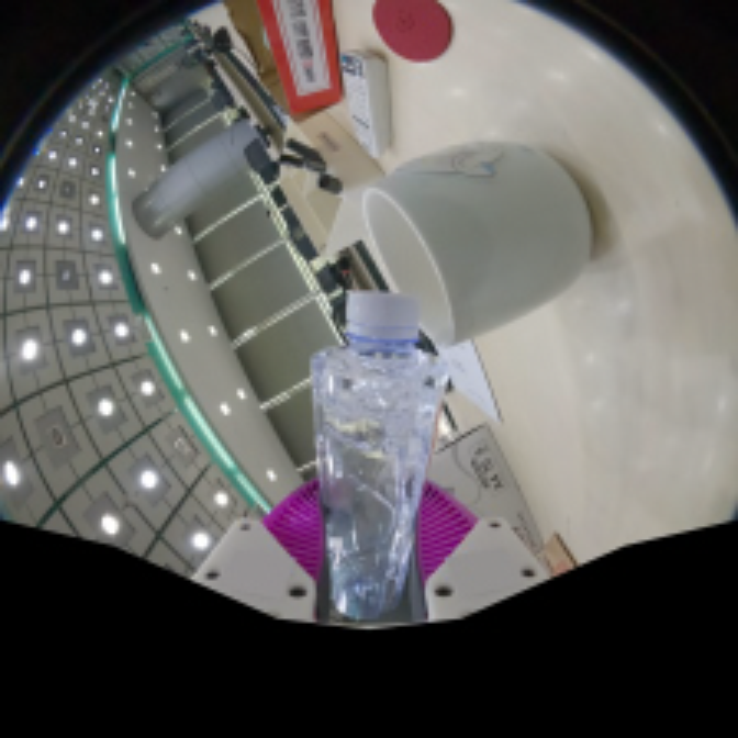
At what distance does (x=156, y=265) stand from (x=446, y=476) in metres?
4.854

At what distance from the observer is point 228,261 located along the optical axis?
509.3 centimetres

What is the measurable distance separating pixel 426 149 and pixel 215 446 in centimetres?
381.7

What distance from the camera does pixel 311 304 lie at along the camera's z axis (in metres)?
5.202

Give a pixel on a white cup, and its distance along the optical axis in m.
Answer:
(495,232), 0.086 m

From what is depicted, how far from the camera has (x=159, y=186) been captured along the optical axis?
9.186 feet

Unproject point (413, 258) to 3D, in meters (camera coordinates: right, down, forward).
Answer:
(0.025, -0.063, 0.157)

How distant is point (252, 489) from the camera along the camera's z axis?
338.1 centimetres

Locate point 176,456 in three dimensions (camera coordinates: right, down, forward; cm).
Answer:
(-198.3, 90.6, 233.2)

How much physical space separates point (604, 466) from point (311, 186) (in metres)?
0.541

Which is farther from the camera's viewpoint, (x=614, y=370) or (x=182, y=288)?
(x=182, y=288)

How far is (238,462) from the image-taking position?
341.6 cm

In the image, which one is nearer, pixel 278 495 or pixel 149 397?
pixel 149 397

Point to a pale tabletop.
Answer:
[627, 133]

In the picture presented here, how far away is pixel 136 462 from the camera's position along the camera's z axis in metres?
1.729

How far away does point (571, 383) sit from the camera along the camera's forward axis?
7.52 inches

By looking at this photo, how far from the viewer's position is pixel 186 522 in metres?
1.928

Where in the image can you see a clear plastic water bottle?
(373, 446)

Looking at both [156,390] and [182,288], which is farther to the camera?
[182,288]

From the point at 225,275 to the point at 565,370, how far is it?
240.28 inches
